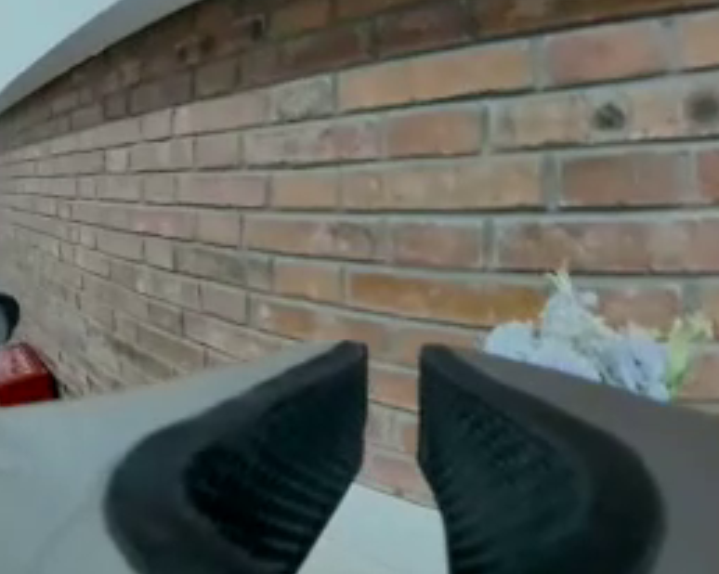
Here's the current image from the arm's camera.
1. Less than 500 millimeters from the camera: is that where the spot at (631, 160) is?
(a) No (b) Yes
(b) Yes
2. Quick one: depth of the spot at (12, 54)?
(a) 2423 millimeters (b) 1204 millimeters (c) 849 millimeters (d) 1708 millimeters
(c) 849 millimeters
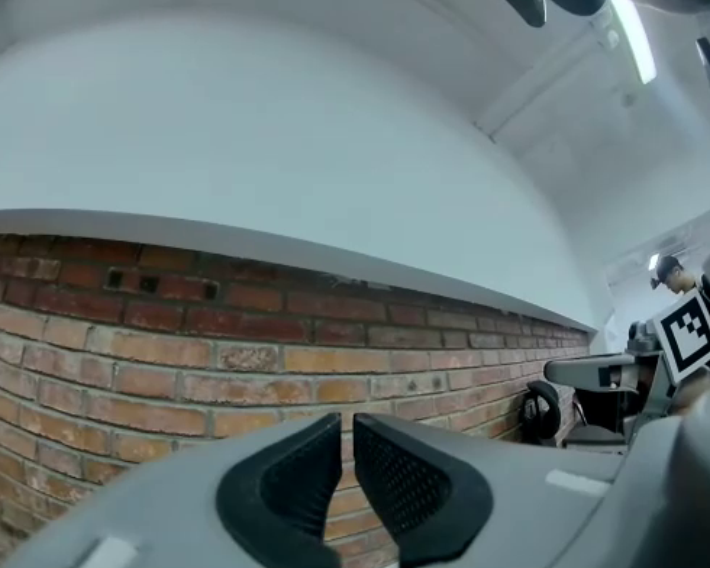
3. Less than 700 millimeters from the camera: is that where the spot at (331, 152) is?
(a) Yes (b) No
(a) Yes
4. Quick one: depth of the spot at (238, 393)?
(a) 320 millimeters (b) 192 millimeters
(a) 320 millimeters
